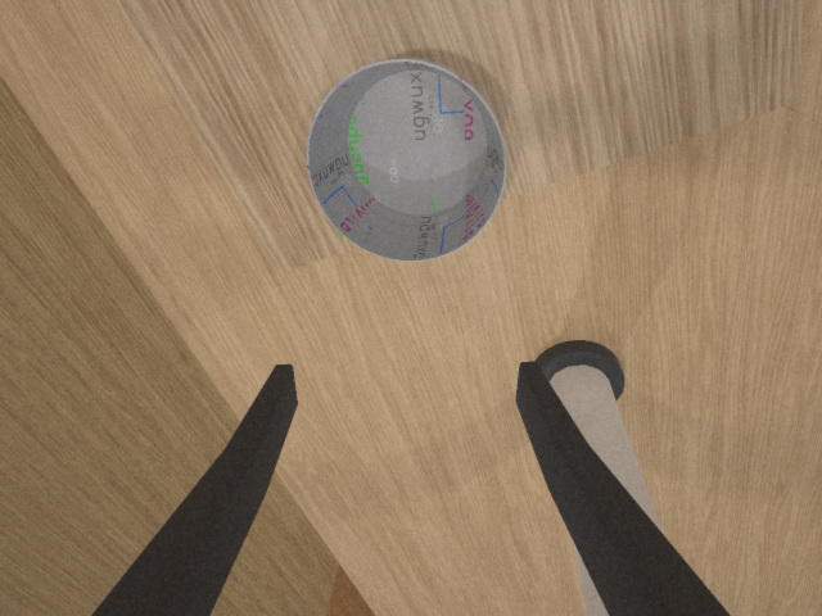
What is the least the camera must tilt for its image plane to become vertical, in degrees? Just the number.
56
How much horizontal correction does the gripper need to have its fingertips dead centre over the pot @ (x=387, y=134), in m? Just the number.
0.04
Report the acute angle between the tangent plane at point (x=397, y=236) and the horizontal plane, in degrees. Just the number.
80
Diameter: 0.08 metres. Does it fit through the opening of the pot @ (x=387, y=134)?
Yes.
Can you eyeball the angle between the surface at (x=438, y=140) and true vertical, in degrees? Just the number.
90
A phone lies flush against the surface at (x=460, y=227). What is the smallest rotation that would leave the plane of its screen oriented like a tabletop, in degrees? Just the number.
82
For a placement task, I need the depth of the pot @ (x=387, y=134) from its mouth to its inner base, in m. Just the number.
0.07
